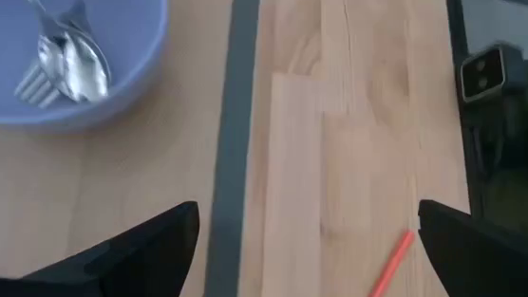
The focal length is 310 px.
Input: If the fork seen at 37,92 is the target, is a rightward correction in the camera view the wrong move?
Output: yes
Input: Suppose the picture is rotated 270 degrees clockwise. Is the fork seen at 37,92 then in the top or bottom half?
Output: bottom
